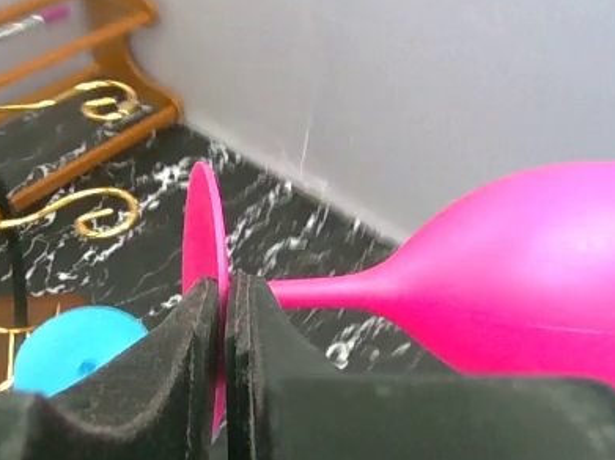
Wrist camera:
Of the point at (87,120) and the point at (417,55), which sits deeper in the scene?
Answer:
the point at (87,120)
Would you say the point at (326,383) or the point at (268,178) is farther from the camera?
Answer:
the point at (268,178)
From the camera, how far is the point at (293,266)? Report lengths in centimeters.
Answer:
72.4 cm
